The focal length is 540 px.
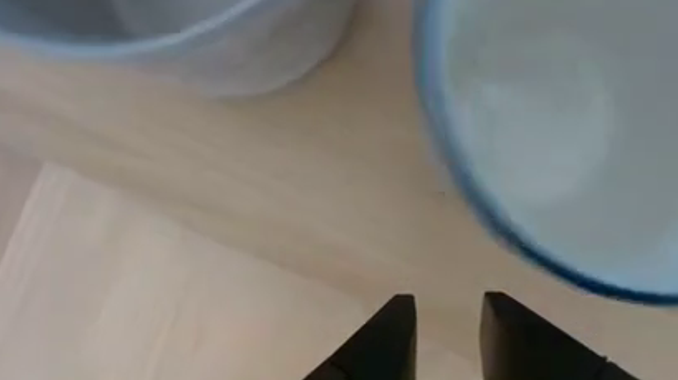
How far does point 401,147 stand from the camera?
19.0 centimetres

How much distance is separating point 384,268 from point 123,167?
9.8 centimetres

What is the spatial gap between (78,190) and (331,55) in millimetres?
126

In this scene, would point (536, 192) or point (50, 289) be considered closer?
point (536, 192)

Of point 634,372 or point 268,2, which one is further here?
point 634,372

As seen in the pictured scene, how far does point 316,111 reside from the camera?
0.191 m

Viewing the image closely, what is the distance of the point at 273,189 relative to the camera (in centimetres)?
19.2

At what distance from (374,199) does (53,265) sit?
0.145 metres

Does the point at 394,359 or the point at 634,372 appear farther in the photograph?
the point at 634,372

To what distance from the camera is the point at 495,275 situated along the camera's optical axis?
0.613 ft

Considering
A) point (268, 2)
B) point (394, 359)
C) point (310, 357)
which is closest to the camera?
point (394, 359)

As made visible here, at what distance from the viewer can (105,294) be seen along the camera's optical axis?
0.237 m

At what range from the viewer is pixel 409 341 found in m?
0.085

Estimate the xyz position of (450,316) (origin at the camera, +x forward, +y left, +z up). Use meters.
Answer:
(0.187, -0.040, -0.046)

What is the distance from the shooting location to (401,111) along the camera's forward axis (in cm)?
19.0

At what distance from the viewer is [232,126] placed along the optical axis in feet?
0.634

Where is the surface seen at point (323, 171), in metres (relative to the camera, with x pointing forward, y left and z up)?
(0.191, 0.005, 0.006)

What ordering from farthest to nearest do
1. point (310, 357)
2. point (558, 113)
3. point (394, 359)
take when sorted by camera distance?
point (310, 357) → point (558, 113) → point (394, 359)

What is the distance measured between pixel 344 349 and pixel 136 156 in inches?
5.54

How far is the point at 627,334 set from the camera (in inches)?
7.20

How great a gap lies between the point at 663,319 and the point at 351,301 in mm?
124

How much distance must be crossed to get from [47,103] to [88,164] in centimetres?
2.5

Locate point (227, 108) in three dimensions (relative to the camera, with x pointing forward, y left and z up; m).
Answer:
(0.193, 0.038, 0.028)
